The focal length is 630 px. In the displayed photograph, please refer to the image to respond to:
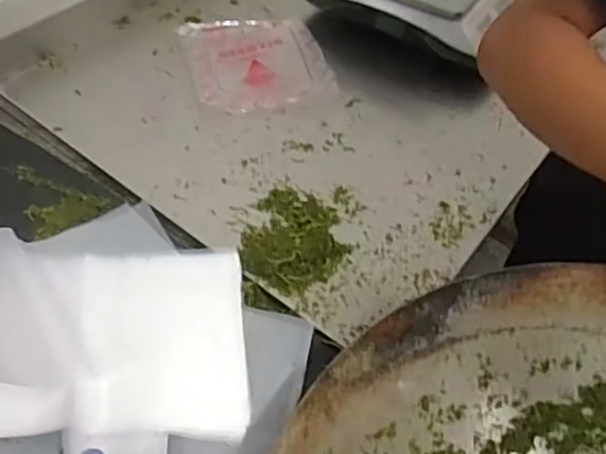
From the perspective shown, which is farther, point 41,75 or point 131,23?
point 131,23

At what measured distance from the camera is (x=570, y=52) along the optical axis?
0.52 m

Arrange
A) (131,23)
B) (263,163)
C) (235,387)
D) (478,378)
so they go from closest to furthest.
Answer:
(235,387)
(478,378)
(263,163)
(131,23)

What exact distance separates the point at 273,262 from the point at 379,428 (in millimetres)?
209

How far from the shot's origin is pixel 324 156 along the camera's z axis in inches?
34.45

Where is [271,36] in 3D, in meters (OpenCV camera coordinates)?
(-0.052, -0.310, 1.018)

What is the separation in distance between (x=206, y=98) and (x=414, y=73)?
0.36 metres

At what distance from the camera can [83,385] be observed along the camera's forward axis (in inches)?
23.54

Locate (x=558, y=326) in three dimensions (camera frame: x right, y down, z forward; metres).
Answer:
(0.291, 0.113, 0.777)

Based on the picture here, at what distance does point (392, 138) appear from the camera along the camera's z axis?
3.044 ft

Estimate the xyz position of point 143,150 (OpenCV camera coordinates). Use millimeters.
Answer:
(-217, -105, 839)

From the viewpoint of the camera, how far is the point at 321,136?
35.51 inches

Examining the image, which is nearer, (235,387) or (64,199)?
(235,387)

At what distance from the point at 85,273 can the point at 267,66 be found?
457 mm

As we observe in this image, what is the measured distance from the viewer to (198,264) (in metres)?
0.73

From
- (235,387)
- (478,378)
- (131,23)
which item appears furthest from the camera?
(131,23)

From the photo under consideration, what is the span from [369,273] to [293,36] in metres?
0.45

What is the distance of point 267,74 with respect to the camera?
96.1 centimetres

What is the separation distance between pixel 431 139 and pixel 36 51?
61.5cm

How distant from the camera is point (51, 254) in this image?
2.233 feet

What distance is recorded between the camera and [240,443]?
61.2 cm

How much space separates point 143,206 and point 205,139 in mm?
143
